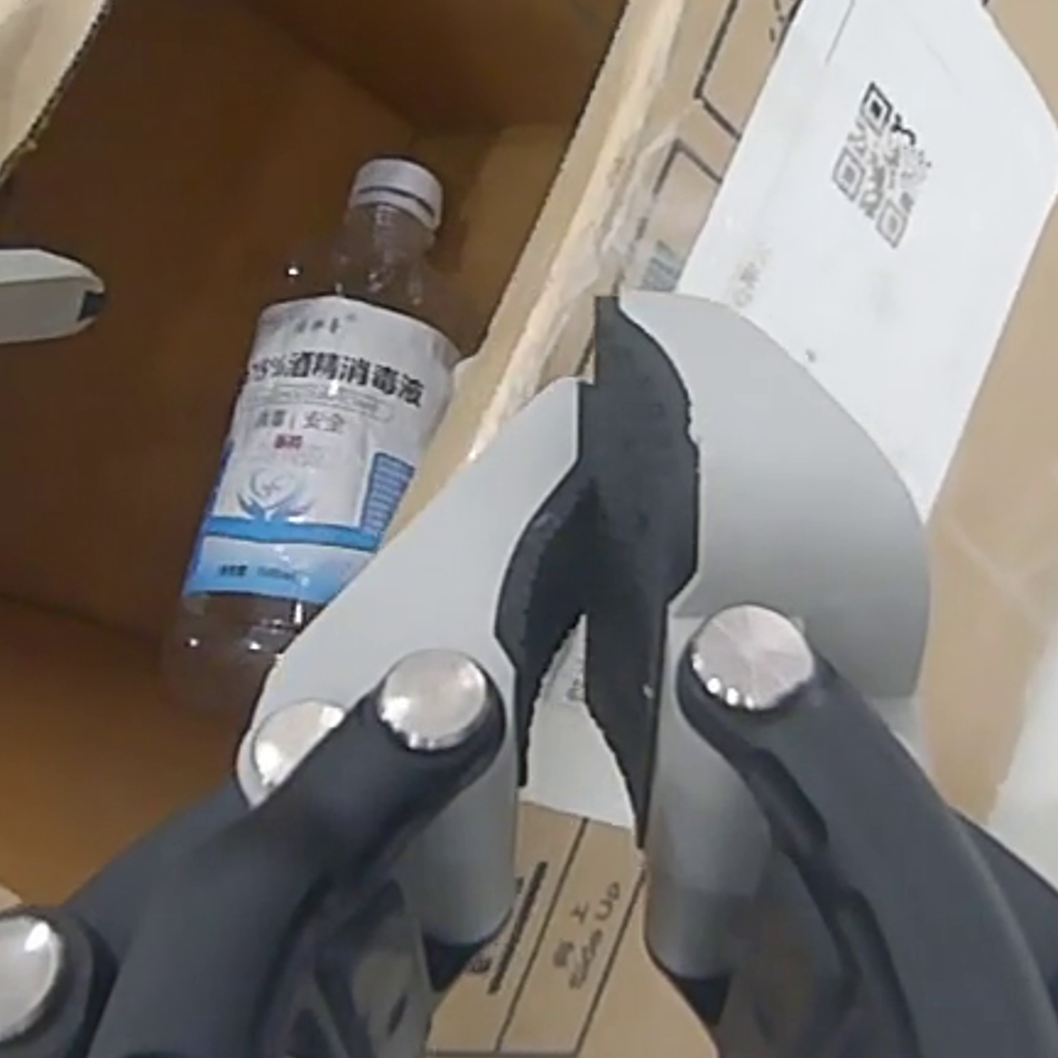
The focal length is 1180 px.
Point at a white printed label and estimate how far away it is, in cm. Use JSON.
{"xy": [341, 402], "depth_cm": 29.3}
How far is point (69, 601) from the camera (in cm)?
34.5
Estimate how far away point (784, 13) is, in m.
0.148
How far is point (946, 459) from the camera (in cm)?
18.8
